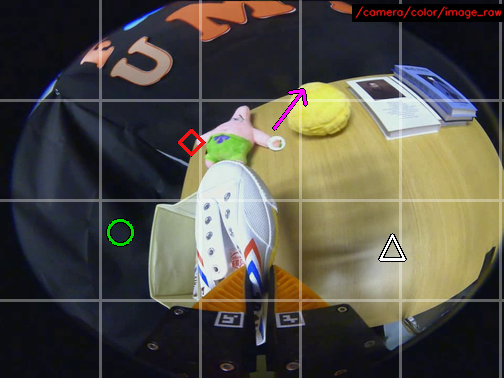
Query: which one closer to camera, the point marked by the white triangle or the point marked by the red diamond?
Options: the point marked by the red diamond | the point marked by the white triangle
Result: the point marked by the white triangle
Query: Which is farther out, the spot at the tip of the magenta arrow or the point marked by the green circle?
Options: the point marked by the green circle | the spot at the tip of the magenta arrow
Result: the point marked by the green circle
